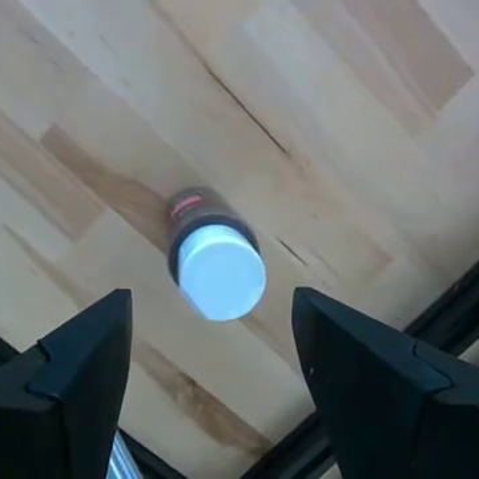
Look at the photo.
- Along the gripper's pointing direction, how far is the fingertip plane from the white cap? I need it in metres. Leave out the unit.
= 0.026
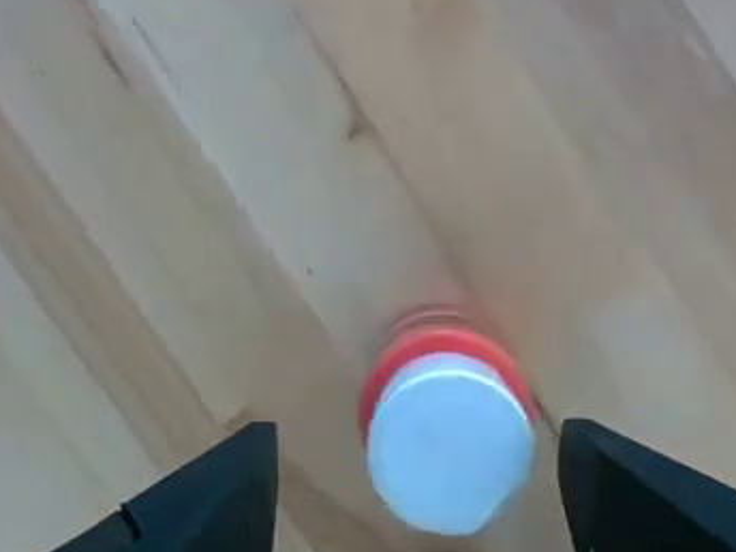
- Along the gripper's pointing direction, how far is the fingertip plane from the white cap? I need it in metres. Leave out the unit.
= 0.006
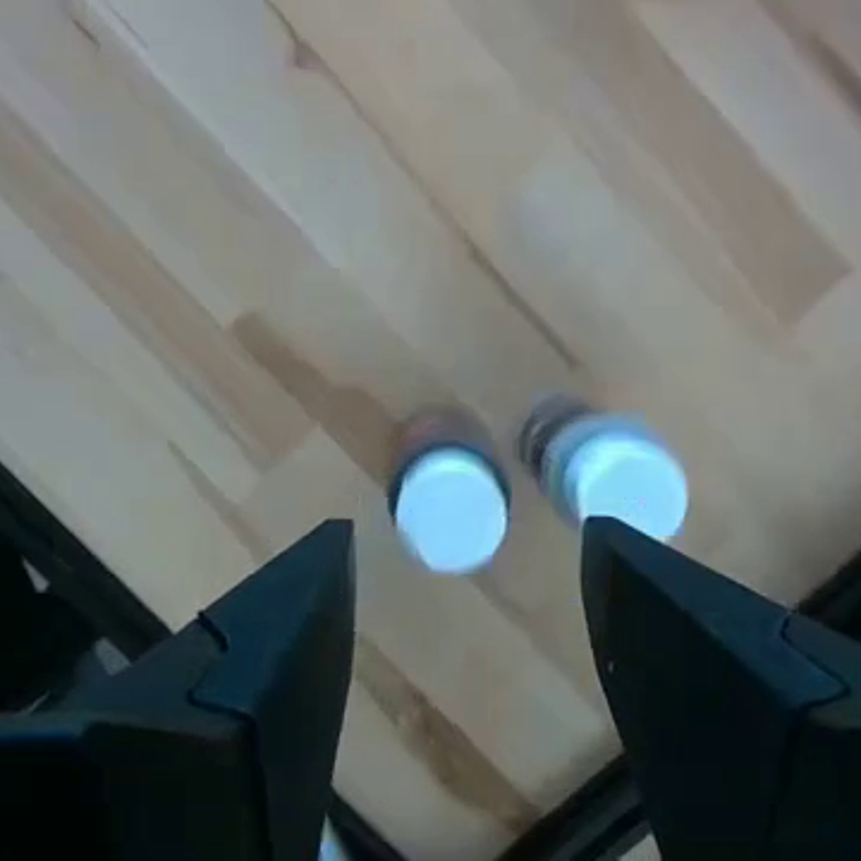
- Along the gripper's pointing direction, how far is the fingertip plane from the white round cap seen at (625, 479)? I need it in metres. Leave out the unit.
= 0.078
